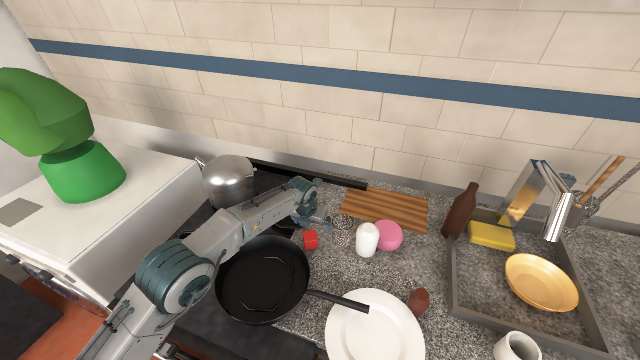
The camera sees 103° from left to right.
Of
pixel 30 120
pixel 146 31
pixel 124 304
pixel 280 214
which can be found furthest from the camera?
pixel 146 31

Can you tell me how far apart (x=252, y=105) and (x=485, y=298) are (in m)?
1.18

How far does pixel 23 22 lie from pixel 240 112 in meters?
1.36

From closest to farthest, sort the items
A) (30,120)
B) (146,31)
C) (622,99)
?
(622,99) → (30,120) → (146,31)

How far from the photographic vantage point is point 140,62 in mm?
1295

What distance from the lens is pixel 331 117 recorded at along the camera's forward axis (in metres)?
1.12

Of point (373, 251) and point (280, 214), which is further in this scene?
point (373, 251)

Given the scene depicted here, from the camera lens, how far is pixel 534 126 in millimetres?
870

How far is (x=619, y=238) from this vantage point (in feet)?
3.01

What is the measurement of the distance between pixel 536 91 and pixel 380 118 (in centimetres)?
49.7

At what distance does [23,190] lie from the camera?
4.134 ft

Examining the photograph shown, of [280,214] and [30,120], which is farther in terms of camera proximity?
[30,120]

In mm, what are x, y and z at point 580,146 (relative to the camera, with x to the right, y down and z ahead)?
(877, -113, 860)

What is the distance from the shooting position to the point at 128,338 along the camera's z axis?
37.2 cm

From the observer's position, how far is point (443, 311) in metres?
0.74

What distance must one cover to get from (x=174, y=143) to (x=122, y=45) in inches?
24.56

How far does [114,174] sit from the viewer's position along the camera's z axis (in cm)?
124.3

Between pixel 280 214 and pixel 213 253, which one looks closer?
pixel 213 253

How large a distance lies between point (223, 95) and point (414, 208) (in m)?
1.03

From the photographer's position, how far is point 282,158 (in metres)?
1.47

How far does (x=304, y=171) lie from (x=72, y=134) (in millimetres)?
962

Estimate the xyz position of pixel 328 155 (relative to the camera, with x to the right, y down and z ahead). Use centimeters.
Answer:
(4.2, -12.0, 125.5)

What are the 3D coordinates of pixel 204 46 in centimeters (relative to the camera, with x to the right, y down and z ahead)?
(-50.5, -58.4, 111.7)
